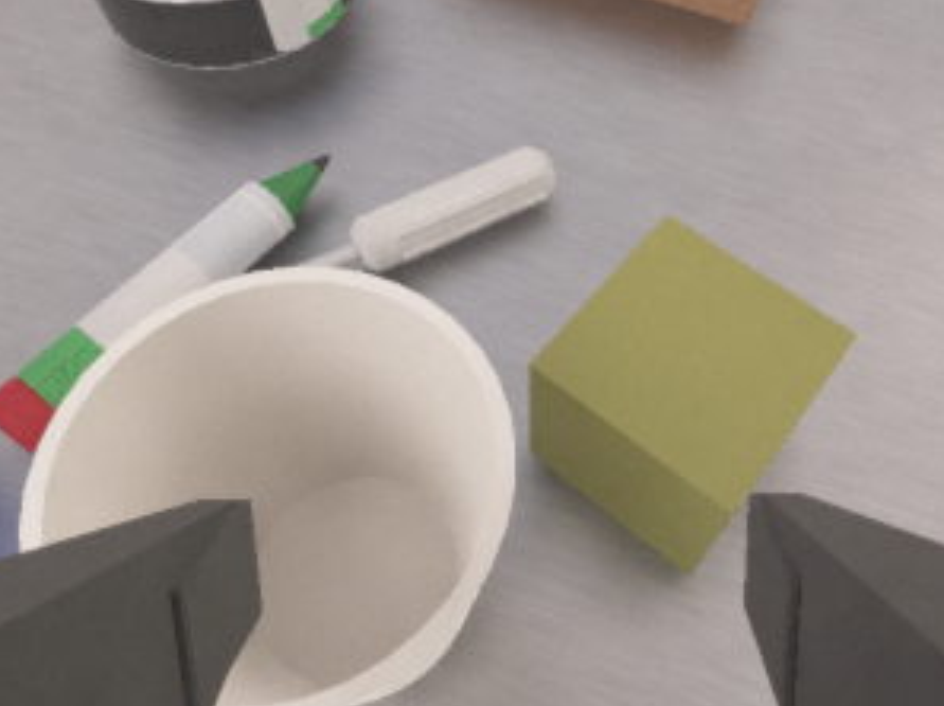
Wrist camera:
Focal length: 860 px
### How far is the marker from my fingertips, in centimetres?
15.2 centimetres

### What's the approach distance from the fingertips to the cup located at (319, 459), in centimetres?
8.7 centimetres

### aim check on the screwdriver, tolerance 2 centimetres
no

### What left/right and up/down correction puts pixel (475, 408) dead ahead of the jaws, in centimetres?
left: 0.8 centimetres and up: 0.2 centimetres

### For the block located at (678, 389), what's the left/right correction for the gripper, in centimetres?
right: 3.1 centimetres

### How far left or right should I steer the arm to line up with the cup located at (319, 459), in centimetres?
left: 4.9 centimetres

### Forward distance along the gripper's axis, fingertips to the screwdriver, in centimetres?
13.8 centimetres

